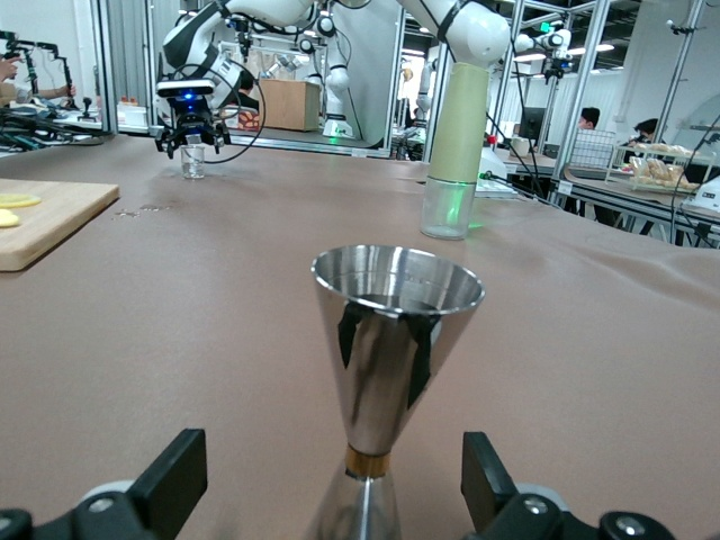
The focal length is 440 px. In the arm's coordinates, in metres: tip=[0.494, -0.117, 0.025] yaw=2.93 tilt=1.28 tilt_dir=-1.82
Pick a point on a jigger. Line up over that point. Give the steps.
Jigger: pixel (386, 326)
Going straight down, the gripper lands at: (336, 439)
Offset right in the image ≈ 0.008 m
Offset up in the image ≈ -0.039 m (measured in the arm's xy plane; from this camera angle, the point appears above the landing spot)
Image right, in the arm's axes = (cos(yaw), sin(yaw)) = (cos(2.93), sin(2.93)) = (-0.978, 0.210)
Image up, in the arm's axes = (-sin(yaw), cos(yaw)) = (-0.210, -0.978)
Move = offset right × image right + offset up × image up = 0.008 × (-0.978, 0.210) + (-0.039) × (-0.210, -0.978) = (0.000, 0.040) m
New position = tip + move = (0.494, -0.117) + (0.000, 0.040) = (0.494, -0.077) m
Length of the move = √(0.000² + 0.040²) = 0.040 m
Lined up before moving (within 0.02 m)? 0.040 ≥ 0.02, so no
